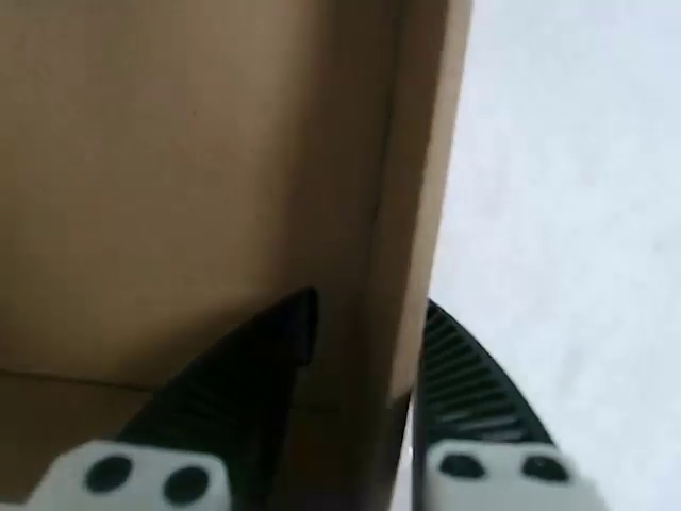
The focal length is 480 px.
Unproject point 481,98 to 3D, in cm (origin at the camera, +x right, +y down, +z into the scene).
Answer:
(4.5, -5.3, 16.3)

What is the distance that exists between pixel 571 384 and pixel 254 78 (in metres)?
0.147

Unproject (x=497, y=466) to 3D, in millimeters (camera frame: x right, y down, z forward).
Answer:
(24, 34, 77)

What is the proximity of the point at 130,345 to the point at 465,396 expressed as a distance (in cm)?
10.8

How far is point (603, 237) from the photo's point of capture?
0.555 ft

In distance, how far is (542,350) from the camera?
169 mm

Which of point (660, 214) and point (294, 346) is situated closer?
point (294, 346)

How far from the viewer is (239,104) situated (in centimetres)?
14.6

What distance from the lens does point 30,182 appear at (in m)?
0.144

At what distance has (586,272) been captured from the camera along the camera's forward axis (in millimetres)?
170

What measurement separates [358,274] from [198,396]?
69 mm

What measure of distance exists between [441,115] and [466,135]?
0.238 ft

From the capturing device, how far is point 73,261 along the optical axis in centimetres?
14.8

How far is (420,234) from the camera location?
0.097 metres

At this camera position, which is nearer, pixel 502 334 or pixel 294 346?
pixel 294 346

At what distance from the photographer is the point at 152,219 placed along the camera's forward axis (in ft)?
0.487

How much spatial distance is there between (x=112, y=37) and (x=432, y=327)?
0.411 feet

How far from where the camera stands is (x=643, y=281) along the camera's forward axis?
0.170 meters

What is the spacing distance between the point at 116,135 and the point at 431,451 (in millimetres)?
126

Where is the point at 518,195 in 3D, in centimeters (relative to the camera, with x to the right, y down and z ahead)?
(5.7, -2.1, 16.4)
